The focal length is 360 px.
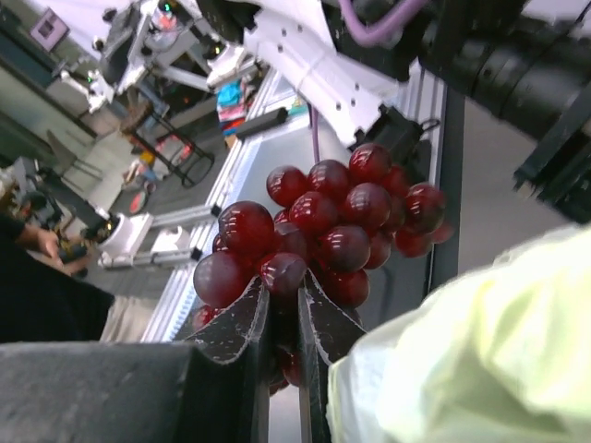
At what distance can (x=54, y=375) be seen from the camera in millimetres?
31

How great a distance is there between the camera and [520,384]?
3.2cm

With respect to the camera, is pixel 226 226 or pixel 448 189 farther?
pixel 448 189

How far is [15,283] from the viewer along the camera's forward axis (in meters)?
0.809

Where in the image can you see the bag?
(480, 352)

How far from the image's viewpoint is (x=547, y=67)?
0.195 metres

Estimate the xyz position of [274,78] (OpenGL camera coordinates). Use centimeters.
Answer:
(-6.7, 45.8, -111.2)

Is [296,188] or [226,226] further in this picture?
[296,188]

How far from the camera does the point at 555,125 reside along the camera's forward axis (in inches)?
7.46

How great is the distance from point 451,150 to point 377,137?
180 mm

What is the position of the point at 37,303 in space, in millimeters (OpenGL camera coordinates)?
(-617, -182, -845)

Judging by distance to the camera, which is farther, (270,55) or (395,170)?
(270,55)

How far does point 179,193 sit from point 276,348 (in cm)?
293.7

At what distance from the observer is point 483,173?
51.5 centimetres

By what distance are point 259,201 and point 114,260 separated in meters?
0.454

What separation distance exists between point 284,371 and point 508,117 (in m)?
0.207

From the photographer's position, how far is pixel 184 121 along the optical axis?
321.8cm

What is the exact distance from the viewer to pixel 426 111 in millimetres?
645
